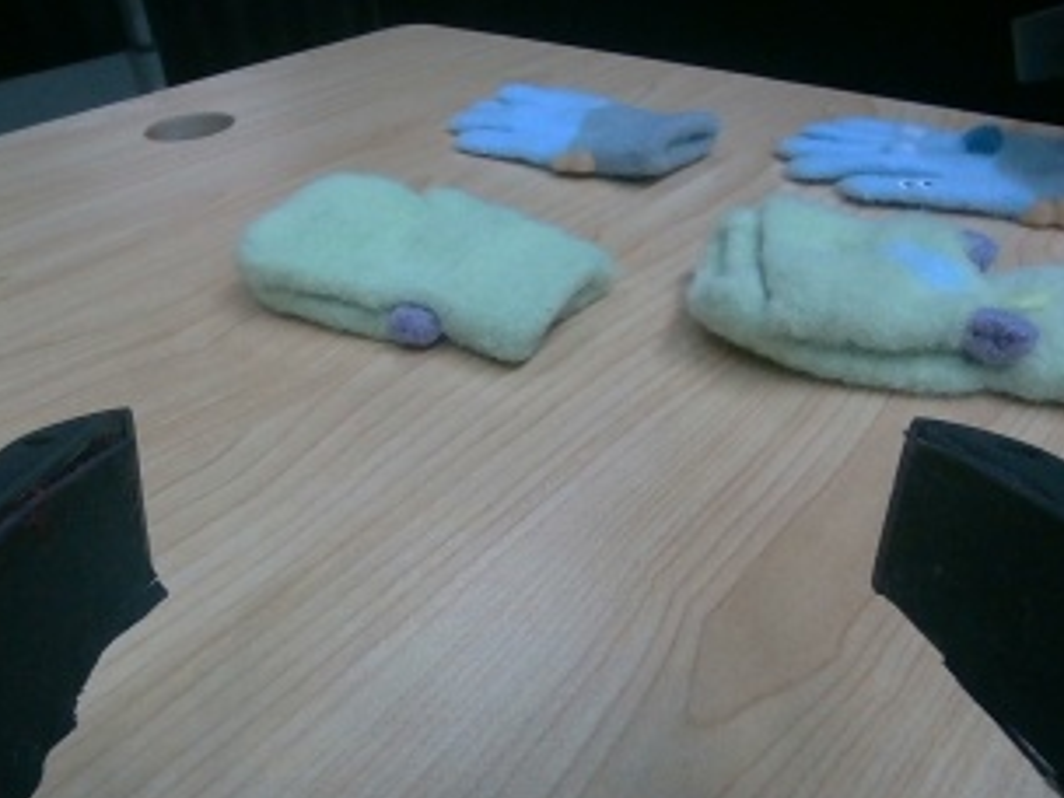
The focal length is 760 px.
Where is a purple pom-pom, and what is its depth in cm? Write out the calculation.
Location: (999, 337)
Opposite edges: (1001, 309), (1001, 365)
Span in pixels = 365 - 309 = 56 px
Physical span ≈ 1.4 cm
Distance = focal length × physical span / span in pixels = 760 × 1.4 / 56 = 19.0 cm
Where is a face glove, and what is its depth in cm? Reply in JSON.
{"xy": [852, 295], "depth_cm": 19.9}
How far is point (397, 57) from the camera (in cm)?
51.6
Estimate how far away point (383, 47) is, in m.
0.54
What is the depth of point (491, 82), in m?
0.46
